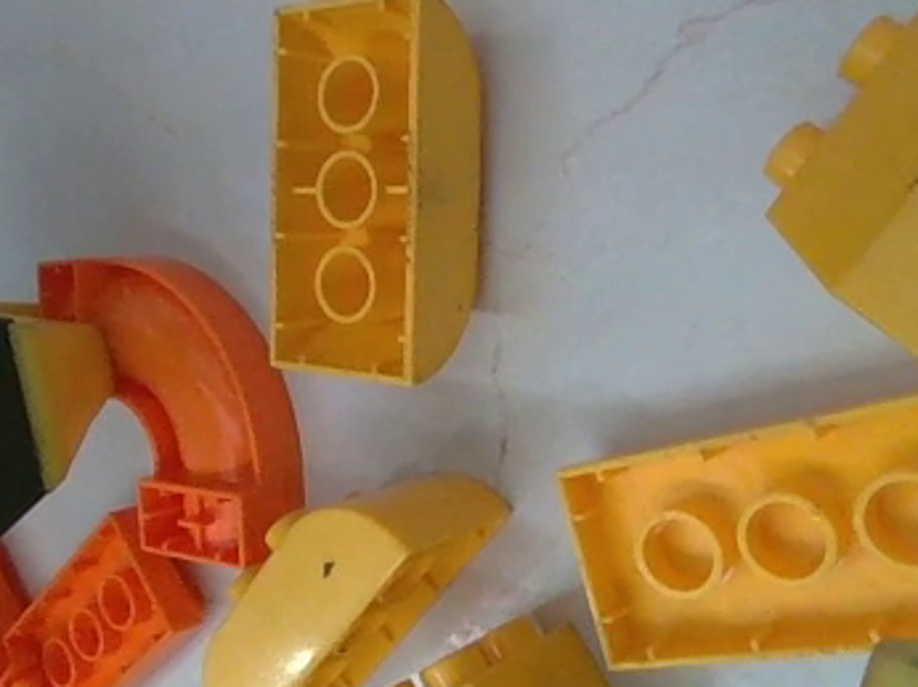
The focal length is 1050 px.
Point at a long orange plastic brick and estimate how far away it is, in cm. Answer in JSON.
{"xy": [123, 603], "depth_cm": 24.7}
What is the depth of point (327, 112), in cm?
17.8
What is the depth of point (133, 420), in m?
0.251
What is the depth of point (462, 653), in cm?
16.3
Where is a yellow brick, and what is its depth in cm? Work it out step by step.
Position in the image: (900, 518)
Endpoints: (802, 422), (850, 648)
Apparent size = sqrt((850 - 802)**2 + (648 - 422)**2) = 231 px
Physical size ~ 3.0 cm
Distance from the camera = focal length * physical size / apparent size = 1050 * 3.0 / 231 = 13.6 cm
